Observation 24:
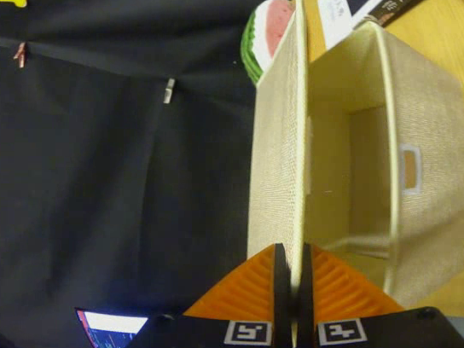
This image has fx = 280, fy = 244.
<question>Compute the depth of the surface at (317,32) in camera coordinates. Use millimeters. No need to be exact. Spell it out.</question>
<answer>Five hundred twenty-seven millimetres.</answer>
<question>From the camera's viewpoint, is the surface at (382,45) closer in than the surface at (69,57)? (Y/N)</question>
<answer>Y.</answer>
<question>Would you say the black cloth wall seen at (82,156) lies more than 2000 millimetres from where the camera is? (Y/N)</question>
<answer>N.</answer>
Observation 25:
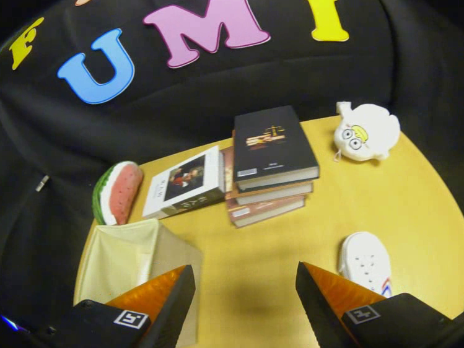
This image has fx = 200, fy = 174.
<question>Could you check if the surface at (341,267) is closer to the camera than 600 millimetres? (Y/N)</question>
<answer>Y.</answer>
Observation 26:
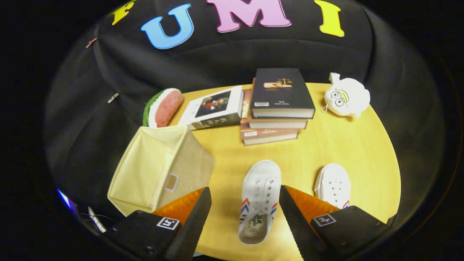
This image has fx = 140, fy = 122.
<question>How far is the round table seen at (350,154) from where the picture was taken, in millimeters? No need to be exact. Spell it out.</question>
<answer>Two hundred eighty-eight millimetres.</answer>
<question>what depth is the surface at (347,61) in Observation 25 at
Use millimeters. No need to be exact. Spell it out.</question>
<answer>Six hundred two millimetres.</answer>
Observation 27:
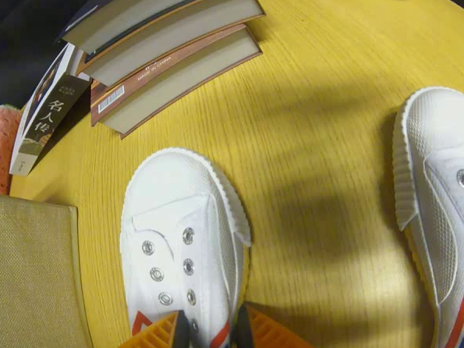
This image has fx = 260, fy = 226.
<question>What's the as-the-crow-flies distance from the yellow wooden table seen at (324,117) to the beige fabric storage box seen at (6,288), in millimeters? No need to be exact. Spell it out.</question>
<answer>Three hundred three millimetres.</answer>
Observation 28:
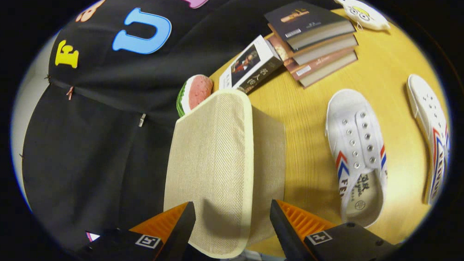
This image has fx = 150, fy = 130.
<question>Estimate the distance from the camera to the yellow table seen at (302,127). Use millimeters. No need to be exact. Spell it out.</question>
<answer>Two hundred ninety-one millimetres.</answer>
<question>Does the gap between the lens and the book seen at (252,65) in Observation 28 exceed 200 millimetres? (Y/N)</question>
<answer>Y.</answer>
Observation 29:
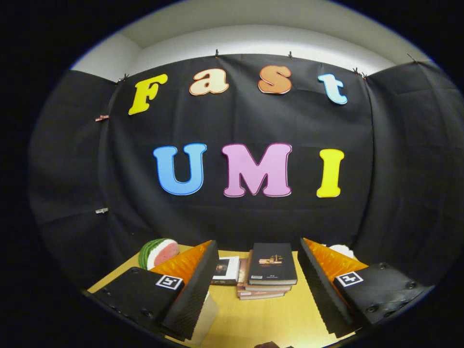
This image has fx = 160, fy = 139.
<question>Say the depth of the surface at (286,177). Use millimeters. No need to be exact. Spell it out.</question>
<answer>Eight hundred forty-five millimetres.</answer>
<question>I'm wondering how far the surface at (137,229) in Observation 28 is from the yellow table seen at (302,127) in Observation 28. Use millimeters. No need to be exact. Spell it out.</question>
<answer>Three hundred twenty-three millimetres.</answer>
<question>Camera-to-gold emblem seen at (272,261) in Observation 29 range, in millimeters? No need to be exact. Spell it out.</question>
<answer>Five hundred twelve millimetres.</answer>
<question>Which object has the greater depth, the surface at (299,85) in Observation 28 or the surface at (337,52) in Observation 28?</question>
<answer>The surface at (299,85) in Observation 28.</answer>
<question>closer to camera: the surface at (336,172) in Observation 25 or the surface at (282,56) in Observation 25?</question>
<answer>The surface at (336,172) in Observation 25.</answer>
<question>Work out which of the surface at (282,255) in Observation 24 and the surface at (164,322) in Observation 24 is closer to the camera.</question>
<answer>The surface at (164,322) in Observation 24.</answer>
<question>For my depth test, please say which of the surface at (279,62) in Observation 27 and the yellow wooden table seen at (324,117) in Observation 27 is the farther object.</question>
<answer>The surface at (279,62) in Observation 27.</answer>
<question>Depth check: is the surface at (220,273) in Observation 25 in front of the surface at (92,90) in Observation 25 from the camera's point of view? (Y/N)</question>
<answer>Y.</answer>
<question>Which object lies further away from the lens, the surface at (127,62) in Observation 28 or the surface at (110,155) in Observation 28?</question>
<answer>The surface at (110,155) in Observation 28.</answer>
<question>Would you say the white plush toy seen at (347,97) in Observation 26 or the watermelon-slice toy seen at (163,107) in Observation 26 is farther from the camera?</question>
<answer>The watermelon-slice toy.</answer>
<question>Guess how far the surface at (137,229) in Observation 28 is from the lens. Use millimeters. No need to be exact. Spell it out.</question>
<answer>Sixty-nine millimetres.</answer>
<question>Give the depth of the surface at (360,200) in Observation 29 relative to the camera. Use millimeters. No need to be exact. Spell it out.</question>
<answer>Seven hundred eighty-one millimetres.</answer>
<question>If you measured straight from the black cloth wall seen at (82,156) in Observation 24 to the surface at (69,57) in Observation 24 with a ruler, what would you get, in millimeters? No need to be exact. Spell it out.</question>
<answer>Four hundred ninety-eight millimetres.</answer>
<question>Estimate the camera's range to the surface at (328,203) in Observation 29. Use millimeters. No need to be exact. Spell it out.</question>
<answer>Eight hundred nineteen millimetres.</answer>
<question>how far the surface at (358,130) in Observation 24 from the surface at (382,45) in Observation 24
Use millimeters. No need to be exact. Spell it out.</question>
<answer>Two hundred forty-seven millimetres.</answer>
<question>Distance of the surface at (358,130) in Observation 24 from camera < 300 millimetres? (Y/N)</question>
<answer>N.</answer>
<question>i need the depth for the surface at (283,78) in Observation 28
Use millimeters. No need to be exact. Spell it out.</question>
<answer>Three hundred eighty millimetres.</answer>
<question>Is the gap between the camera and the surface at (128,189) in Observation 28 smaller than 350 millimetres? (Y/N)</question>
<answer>N.</answer>
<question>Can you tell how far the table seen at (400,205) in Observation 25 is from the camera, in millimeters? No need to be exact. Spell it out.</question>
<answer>Three hundred thirty-three millimetres.</answer>
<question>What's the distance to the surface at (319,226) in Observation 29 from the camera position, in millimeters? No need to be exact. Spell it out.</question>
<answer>Eight hundred thirty-five millimetres.</answer>
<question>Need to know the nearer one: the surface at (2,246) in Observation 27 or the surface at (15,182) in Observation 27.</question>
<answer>The surface at (2,246) in Observation 27.</answer>
